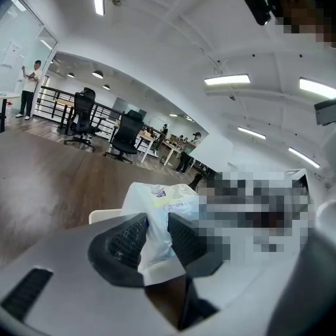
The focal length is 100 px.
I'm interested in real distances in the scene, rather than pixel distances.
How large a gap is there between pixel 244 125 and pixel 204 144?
528.5 cm

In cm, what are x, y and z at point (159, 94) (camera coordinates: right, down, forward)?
(-24.9, -247.0, 288.0)

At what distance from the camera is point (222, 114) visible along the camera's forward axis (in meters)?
4.380

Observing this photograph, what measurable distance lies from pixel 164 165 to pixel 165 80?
3.020m

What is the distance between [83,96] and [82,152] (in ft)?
5.178

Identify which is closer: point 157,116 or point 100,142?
point 100,142

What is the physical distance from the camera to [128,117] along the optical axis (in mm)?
1813

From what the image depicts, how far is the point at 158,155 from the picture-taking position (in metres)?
4.293

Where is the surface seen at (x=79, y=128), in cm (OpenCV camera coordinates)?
(-150.3, -69.3, 125.2)

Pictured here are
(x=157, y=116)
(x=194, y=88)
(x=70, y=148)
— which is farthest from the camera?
(x=157, y=116)

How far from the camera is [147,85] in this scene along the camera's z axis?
250.3 centimetres

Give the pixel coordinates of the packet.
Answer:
(167, 199)

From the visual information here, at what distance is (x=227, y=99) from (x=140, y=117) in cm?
353.7

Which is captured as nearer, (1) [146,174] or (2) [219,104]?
(1) [146,174]

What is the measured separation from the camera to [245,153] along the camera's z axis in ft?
14.447

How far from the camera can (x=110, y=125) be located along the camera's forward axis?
278.9 cm

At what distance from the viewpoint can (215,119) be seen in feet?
14.819

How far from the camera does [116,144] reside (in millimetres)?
1610
